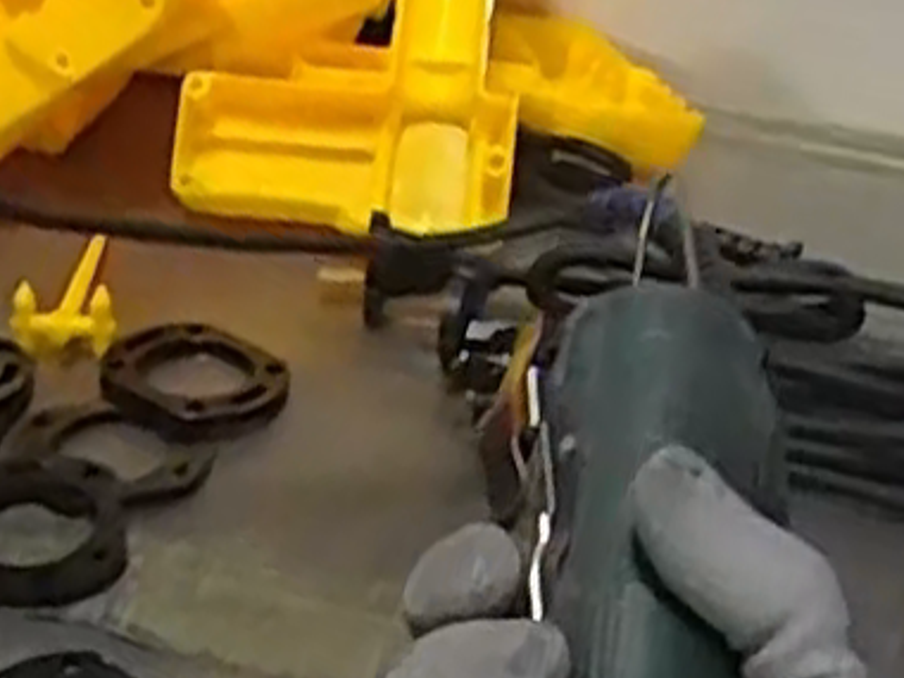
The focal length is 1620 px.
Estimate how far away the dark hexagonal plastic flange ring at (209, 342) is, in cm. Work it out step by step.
Endpoints: (99, 382), (291, 382)
Actual size ≈ 6.0 cm
Size in the image = 291 - 99 = 192 px
Depth = focal length * actual size / size in the image = 1620 * 6.0 / 192 = 50.6 cm
